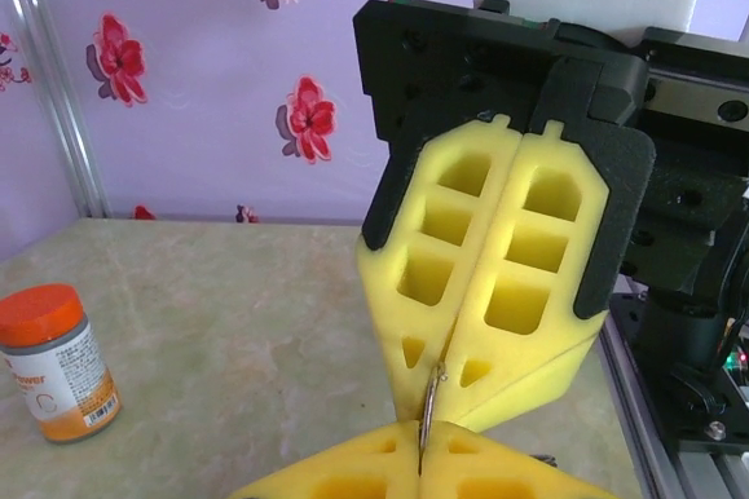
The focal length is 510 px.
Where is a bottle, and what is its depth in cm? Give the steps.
Pixel: (49, 353)
Edge pixels: (25, 290), (85, 437)
Size in the image = √((85 - 25)² + (437 - 290)²) = 159 px
Physical size ≈ 11.5 cm
Depth = focal length × physical size / size in the image = 510 × 11.5 / 159 = 36.9 cm
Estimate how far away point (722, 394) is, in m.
0.383
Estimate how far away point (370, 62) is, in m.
0.133
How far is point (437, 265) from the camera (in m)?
0.103
